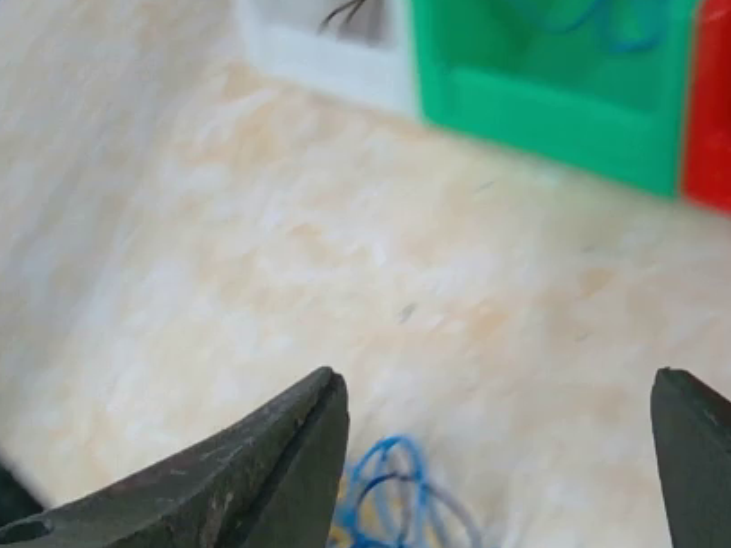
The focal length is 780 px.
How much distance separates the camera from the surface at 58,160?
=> Roughly 54.4 cm.
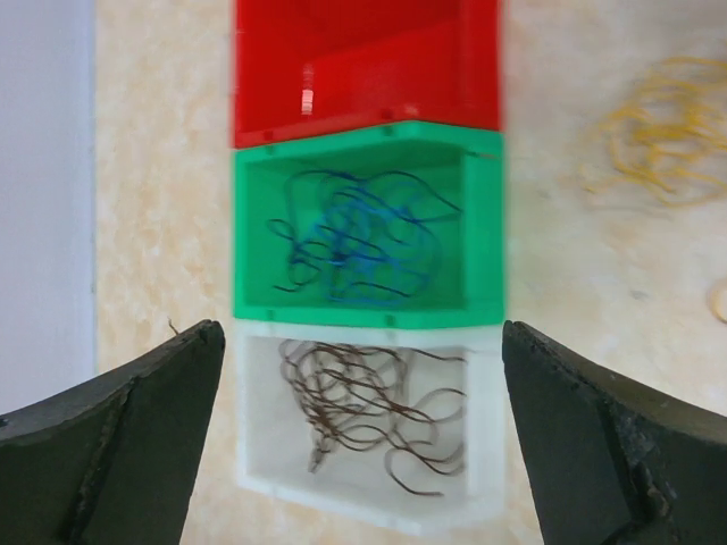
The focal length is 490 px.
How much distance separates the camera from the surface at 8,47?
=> Roughly 50.3 cm.
